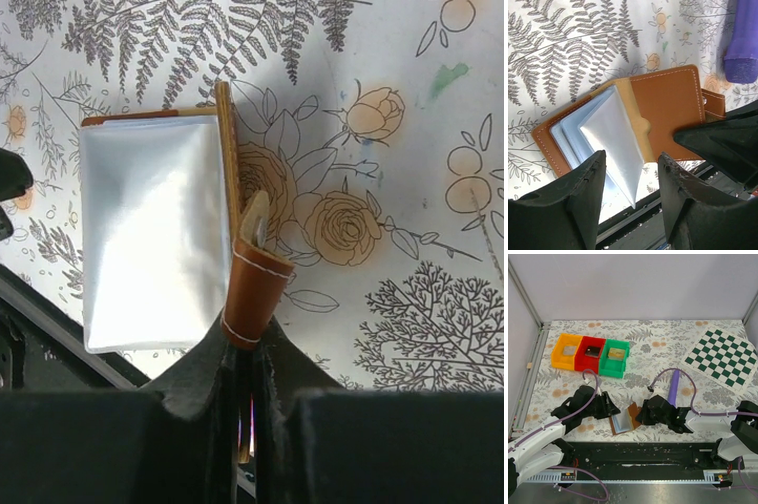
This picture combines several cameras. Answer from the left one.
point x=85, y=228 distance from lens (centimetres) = 18.3
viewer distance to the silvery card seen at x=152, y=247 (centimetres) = 17.9
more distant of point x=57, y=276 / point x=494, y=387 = point x=57, y=276
